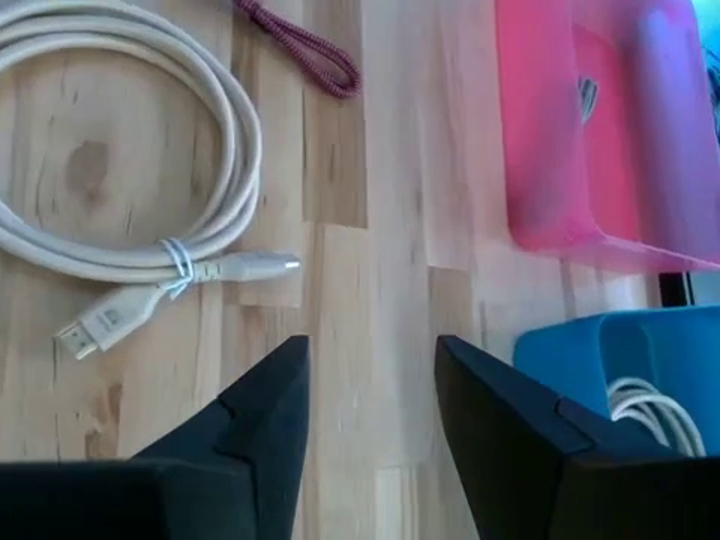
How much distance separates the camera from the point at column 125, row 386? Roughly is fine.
21 centimetres
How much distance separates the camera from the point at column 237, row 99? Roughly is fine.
24 centimetres
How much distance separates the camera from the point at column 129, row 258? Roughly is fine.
20 centimetres
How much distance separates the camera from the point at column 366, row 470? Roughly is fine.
27 centimetres
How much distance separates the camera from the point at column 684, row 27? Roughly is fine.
46 centimetres
